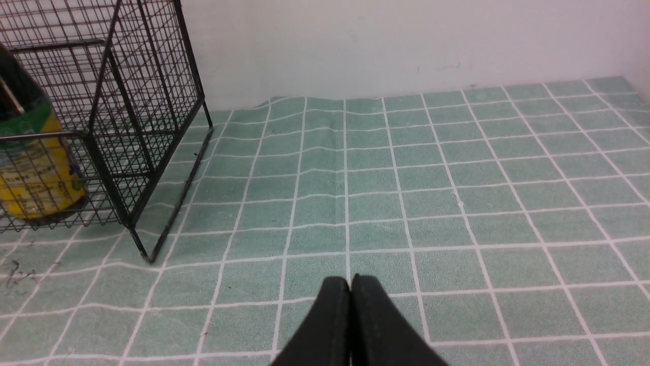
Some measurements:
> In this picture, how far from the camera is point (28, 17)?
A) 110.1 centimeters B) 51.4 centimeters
B
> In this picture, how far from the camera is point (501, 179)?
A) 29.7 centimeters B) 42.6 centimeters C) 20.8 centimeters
B
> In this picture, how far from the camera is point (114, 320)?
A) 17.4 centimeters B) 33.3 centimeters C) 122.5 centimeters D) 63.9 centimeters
B
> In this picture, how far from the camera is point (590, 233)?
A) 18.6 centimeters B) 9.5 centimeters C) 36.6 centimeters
C
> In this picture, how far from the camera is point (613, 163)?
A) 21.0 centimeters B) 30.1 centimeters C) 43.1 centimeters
C
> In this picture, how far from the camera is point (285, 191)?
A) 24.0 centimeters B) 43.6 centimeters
B
